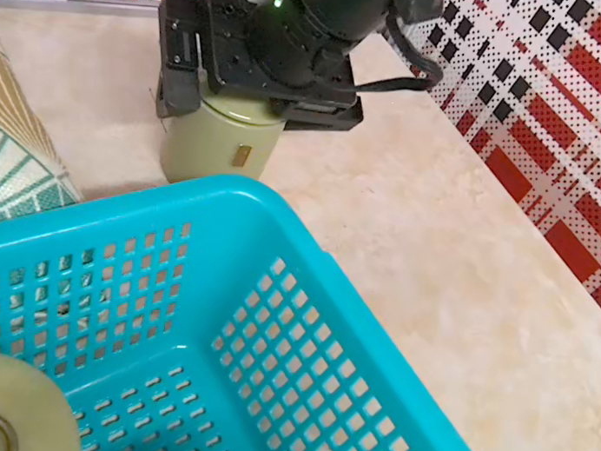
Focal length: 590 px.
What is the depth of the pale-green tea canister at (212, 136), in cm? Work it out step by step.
Actual span ≈ 8.9 cm
Edges: (162, 139), (281, 134)
Span in pixels = √((281 - 162)² + (139 - 134)²) = 119 px
Depth = focal length × actual span / span in pixels = 590 × 8.9 / 119 = 44.1 cm
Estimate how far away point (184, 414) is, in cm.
33.6
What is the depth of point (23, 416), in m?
0.212
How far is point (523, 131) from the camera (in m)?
0.705
